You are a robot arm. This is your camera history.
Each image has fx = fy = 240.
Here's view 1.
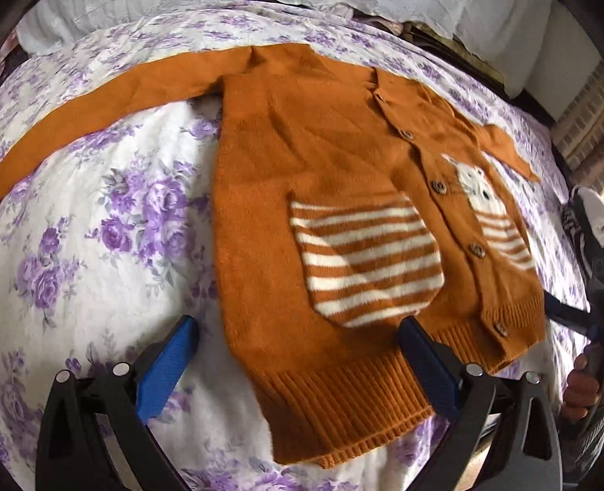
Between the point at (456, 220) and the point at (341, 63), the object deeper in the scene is the point at (341, 63).
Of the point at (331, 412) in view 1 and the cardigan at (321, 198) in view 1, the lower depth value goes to the point at (331, 412) in view 1.
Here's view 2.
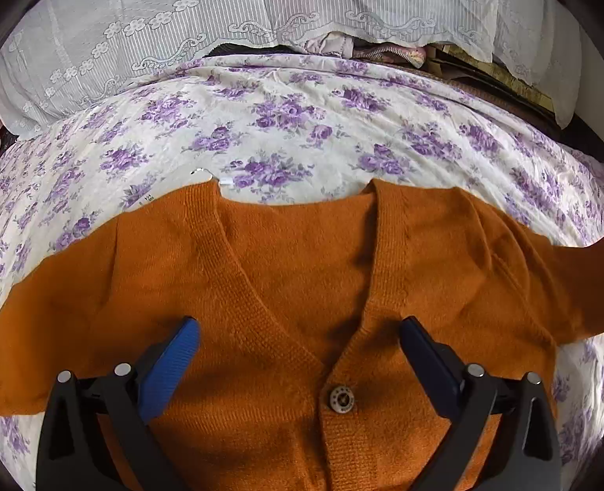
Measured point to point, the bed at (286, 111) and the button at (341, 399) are 25.9 cm apart.
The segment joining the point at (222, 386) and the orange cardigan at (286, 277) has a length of 6.5 cm.
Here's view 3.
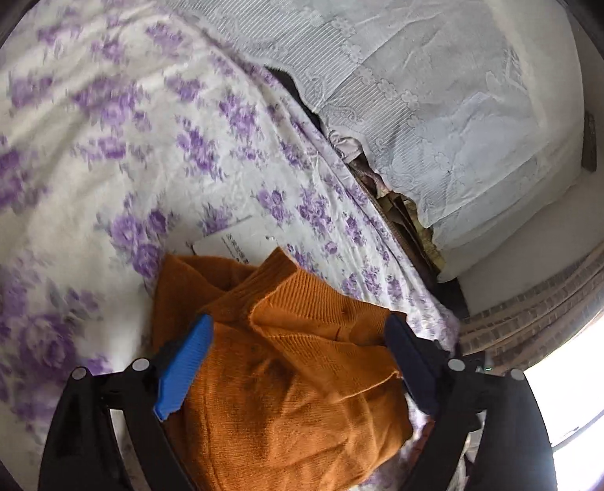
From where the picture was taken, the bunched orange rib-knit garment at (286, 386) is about 13.5 cm away.
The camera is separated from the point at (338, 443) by 13.5 cm.
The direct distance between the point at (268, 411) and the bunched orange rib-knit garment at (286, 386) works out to 2.2 cm.
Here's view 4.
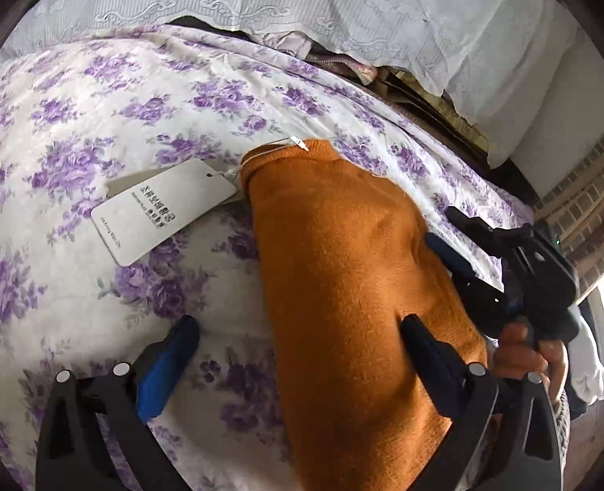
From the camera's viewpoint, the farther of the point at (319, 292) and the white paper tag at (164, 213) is the white paper tag at (164, 213).
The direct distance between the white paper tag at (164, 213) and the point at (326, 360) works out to 11.7 cm.
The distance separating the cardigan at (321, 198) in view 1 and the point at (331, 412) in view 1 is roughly 11.3 cm.
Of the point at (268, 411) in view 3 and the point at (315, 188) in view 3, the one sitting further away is the point at (315, 188) in view 3.
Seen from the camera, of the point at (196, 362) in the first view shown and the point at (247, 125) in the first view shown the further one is the point at (247, 125) in the first view shown.
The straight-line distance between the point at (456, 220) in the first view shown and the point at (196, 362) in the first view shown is 18.4 cm.
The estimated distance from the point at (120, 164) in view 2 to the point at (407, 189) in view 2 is 27.0 cm.
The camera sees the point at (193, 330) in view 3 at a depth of 9.3 cm.
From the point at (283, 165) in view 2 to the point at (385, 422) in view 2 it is 19.1 cm.
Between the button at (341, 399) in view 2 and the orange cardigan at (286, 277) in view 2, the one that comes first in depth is the button.
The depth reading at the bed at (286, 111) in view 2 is 23.5 cm.
